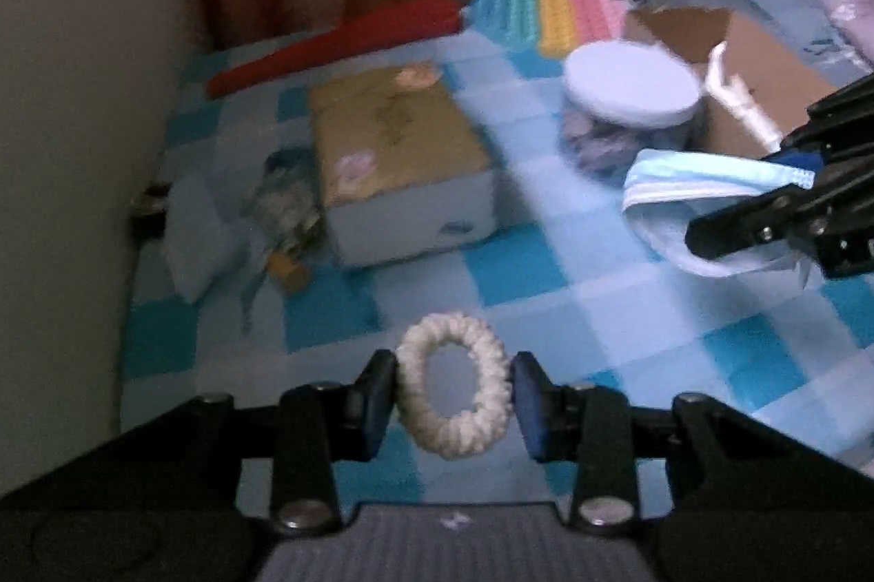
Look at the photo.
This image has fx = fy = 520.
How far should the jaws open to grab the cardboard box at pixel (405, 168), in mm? 90 mm
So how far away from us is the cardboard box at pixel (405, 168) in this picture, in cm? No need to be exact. 27 cm
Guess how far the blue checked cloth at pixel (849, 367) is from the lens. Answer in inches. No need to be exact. 9 in
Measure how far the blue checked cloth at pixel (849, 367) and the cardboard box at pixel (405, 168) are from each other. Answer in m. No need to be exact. 0.29 m
